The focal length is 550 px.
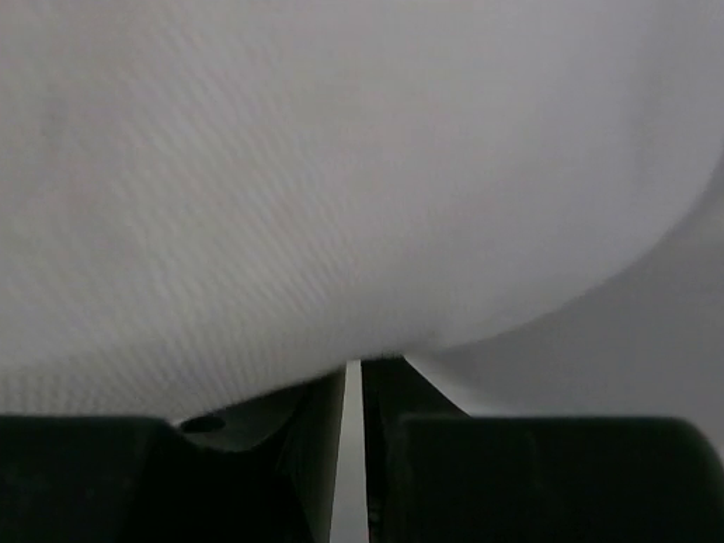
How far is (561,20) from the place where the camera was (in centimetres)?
10.7

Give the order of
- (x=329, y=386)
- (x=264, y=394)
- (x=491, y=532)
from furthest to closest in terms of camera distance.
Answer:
(x=329, y=386) → (x=264, y=394) → (x=491, y=532)

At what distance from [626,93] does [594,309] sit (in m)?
0.052

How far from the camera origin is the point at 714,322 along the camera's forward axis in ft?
0.414

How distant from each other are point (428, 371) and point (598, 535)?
13.4cm

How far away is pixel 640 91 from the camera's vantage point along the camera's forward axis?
4.55 inches

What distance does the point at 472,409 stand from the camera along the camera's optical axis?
0.160 meters

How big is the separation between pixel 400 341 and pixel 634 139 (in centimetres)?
6.8

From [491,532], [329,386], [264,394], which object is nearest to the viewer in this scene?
[491,532]

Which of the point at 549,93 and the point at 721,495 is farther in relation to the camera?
the point at 549,93

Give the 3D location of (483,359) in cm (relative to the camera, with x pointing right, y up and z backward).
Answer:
(3.4, -2.5, -15.4)

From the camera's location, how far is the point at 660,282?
129 mm

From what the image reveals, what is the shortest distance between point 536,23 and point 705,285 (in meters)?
0.071

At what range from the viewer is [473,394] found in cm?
15.8

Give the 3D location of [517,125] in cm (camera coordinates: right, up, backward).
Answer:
(3.2, 3.0, -11.1)

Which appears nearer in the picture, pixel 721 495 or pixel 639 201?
pixel 721 495

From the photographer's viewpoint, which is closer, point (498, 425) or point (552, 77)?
point (498, 425)

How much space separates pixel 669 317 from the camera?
130 millimetres

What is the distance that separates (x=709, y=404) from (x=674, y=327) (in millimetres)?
21

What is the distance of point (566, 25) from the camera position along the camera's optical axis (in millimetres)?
108

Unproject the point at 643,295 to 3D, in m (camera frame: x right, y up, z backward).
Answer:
(0.068, -0.006, -0.131)

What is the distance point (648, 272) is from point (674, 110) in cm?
3.8

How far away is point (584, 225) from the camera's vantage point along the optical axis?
125 millimetres
